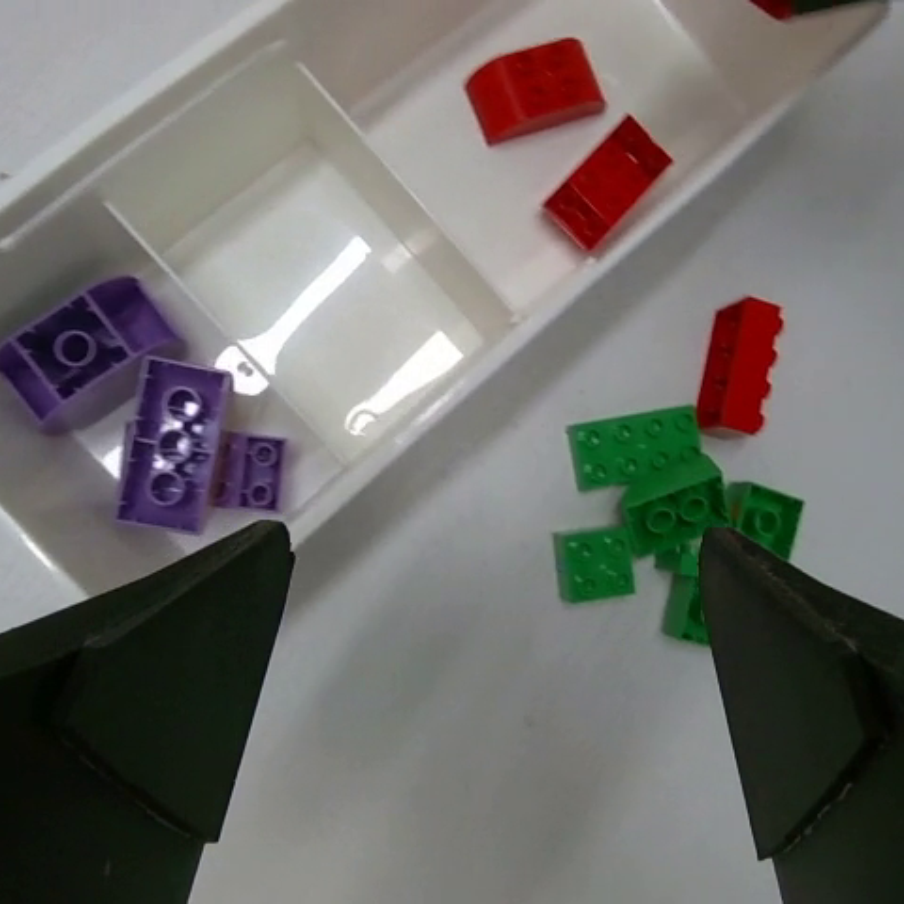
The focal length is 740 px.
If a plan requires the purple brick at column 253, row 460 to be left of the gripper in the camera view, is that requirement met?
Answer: yes
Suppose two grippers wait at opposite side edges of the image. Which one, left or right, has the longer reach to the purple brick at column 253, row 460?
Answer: right
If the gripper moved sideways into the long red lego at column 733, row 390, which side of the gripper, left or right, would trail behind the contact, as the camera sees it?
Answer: left
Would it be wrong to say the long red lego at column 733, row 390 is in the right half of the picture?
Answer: no
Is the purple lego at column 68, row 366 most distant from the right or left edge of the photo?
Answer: right
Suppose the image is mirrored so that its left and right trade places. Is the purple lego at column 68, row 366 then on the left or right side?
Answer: right
